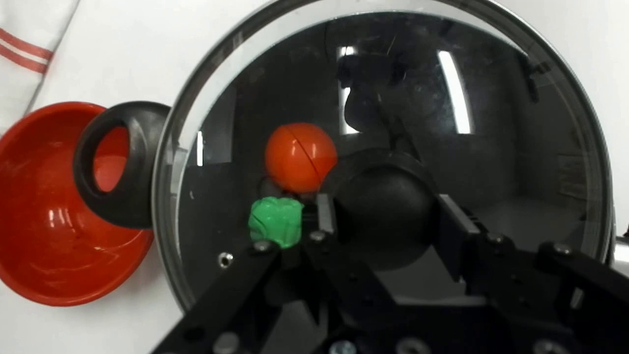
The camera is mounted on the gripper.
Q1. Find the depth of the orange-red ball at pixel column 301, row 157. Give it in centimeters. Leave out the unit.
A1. 21.2

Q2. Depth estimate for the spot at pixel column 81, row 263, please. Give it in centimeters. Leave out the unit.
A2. 32.0

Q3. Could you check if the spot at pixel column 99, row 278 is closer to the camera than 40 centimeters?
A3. yes

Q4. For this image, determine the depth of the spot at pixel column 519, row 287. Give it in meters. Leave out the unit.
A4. 0.095

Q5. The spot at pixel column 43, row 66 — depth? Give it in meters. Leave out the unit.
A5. 0.356

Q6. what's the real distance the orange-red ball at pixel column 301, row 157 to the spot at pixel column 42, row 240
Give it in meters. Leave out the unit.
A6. 0.266

